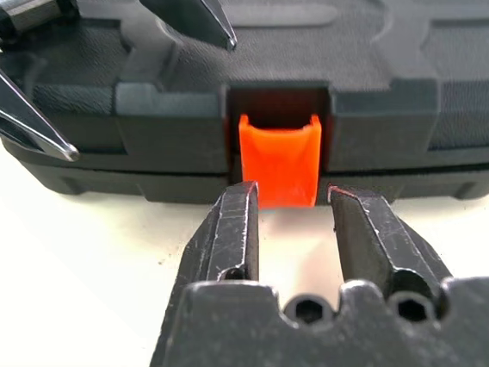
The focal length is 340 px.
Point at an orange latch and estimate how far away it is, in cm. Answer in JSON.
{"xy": [279, 158], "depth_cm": 10.4}
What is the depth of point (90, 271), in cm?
13.1
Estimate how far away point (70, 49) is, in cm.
12.7
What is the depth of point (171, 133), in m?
0.11
